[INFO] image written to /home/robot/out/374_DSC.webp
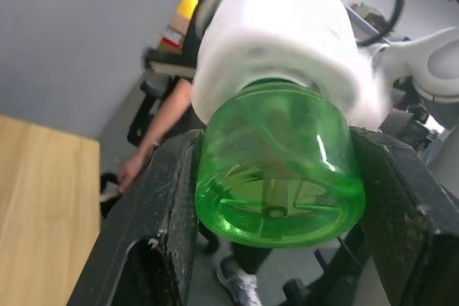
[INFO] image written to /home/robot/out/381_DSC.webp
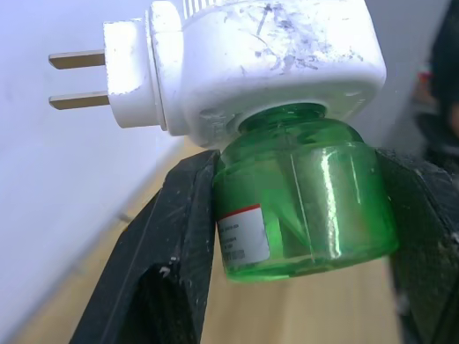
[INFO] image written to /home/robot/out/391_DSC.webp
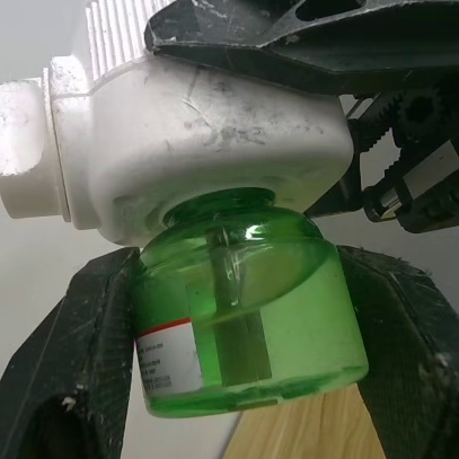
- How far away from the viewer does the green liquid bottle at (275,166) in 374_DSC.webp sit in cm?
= 7.8
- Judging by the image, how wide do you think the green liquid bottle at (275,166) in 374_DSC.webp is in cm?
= 4.2
